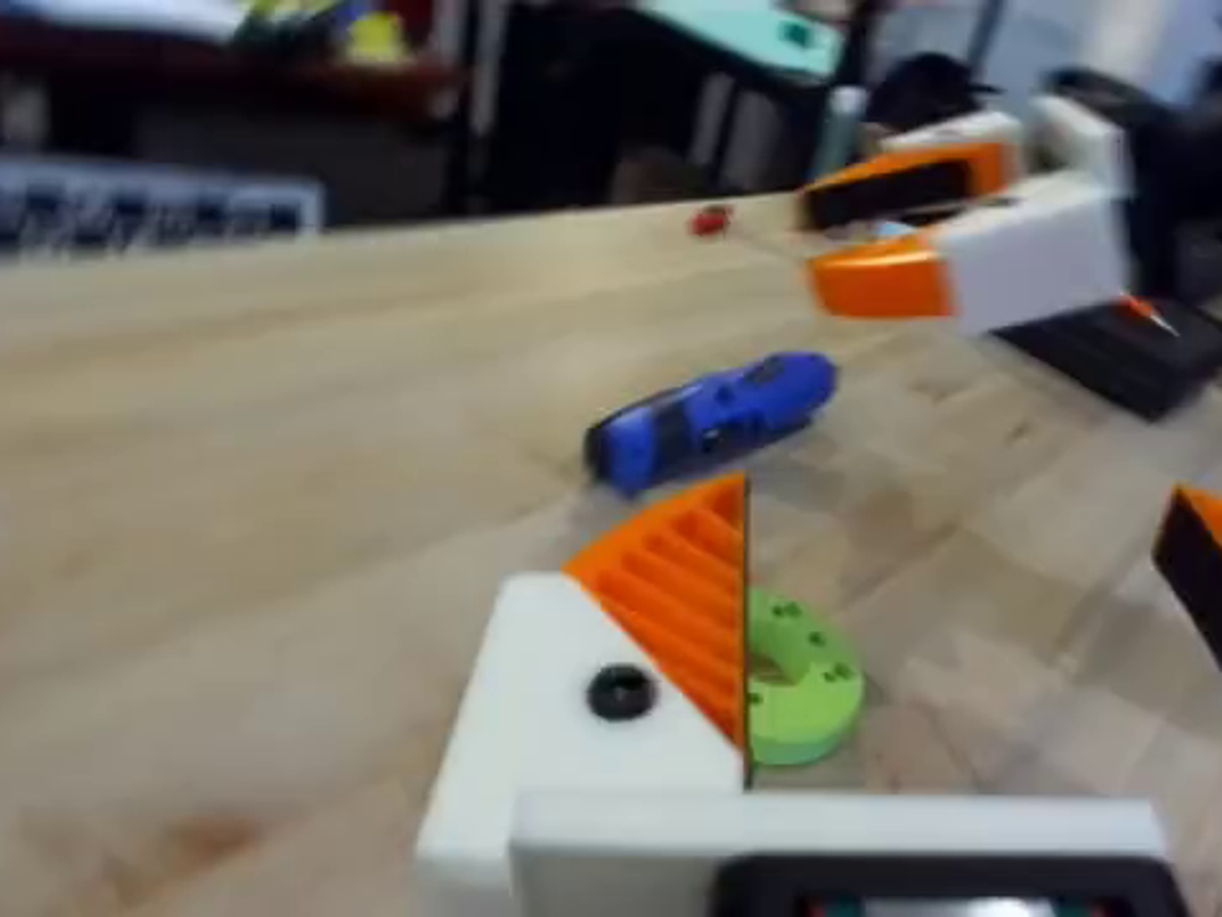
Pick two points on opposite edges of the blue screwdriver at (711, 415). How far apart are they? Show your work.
Real size ≈ 5.1 cm
Edge pixels: (698, 380), (729, 461)
Size in pixels = √((729 - 698)² + (461 - 380)²) = 87 px
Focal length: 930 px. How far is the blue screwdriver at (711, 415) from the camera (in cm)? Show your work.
Depth = focal length × real size / size in pixels = 930 × 5.1 / 87 = 54.5 cm
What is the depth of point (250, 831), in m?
0.284
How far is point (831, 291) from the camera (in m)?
0.310
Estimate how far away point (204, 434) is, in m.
0.433
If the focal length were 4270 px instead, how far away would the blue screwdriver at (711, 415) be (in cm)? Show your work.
Depth = focal length × real size / size in pixels = 4270 × 5.1 / 87 = 250.3 cm
